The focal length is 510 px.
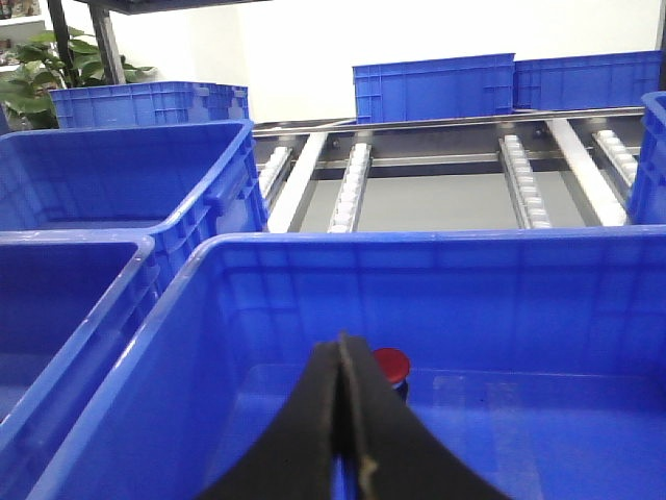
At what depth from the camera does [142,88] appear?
151.1cm

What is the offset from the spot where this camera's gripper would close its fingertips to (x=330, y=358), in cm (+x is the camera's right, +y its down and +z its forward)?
(-0.2, -0.8, -1.5)

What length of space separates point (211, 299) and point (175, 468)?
0.139m

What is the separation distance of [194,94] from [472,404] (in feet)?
4.541

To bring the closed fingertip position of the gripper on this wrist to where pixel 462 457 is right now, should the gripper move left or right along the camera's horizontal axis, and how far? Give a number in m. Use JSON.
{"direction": "right", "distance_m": 0.103}

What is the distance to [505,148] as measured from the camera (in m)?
0.981

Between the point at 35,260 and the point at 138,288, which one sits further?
the point at 35,260

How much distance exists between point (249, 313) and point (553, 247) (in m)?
0.283

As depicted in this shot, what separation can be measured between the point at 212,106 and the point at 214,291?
1.329 meters

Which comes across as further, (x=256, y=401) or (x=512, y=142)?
(x=512, y=142)

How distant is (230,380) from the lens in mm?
499

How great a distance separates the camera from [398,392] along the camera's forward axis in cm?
42.6

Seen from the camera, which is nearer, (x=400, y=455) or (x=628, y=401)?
(x=400, y=455)

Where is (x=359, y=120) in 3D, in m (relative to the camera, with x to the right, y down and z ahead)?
(0.061, -0.320, 1.375)

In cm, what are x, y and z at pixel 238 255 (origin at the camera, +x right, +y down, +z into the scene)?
(-9.0, 1.5, 46.8)

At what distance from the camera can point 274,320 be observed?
504 millimetres

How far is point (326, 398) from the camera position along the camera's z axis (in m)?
0.087

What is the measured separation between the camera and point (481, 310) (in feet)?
1.508

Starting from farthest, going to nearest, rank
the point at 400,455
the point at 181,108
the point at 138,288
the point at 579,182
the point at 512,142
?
the point at 181,108 → the point at 512,142 → the point at 579,182 → the point at 138,288 → the point at 400,455

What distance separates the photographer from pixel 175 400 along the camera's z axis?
0.391 metres

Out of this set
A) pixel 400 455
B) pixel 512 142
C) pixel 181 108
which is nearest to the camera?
pixel 400 455

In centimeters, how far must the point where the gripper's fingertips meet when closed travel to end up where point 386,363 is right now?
32.2

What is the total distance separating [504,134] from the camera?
1.022 metres

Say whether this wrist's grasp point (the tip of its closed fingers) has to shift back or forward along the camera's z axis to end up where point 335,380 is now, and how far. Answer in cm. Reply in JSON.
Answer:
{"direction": "back", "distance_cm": 2.3}

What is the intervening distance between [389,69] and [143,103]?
74.2 centimetres

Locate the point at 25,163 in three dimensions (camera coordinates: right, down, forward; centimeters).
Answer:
(-50.6, -12.3, 83.7)

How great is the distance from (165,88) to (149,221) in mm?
789
